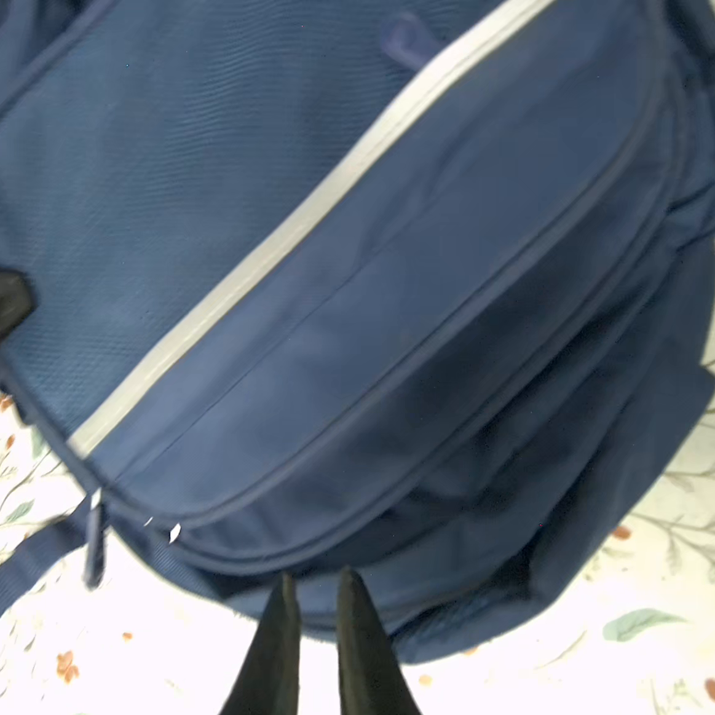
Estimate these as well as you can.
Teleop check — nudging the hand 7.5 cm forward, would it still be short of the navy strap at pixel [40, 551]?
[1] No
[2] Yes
[2] Yes
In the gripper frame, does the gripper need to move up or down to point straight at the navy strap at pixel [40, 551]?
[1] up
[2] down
[2] down
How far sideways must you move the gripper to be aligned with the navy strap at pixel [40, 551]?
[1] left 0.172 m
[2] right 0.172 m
[1] left 0.172 m
